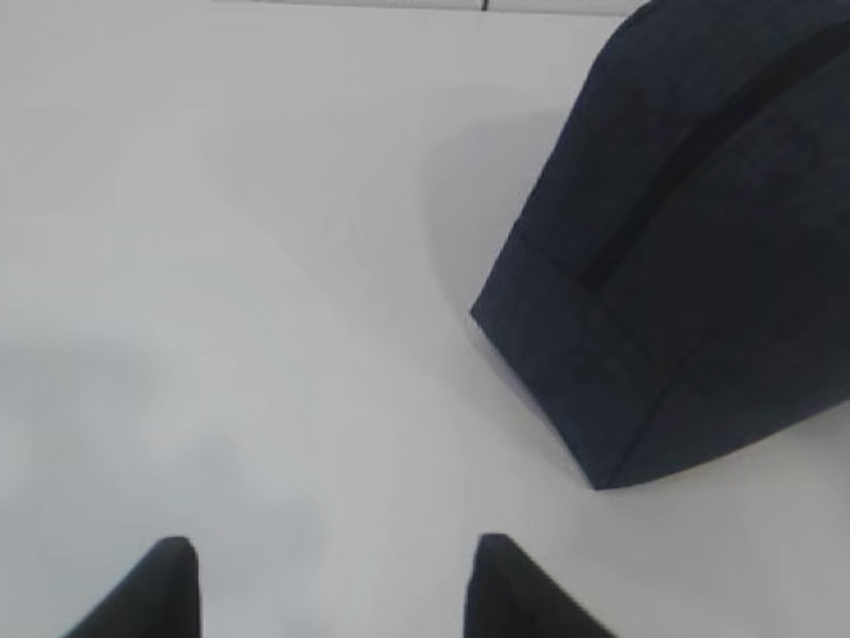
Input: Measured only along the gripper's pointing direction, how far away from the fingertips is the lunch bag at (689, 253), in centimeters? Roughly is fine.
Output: 19 cm
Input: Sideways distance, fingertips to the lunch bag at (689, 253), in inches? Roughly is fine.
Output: 5 in right
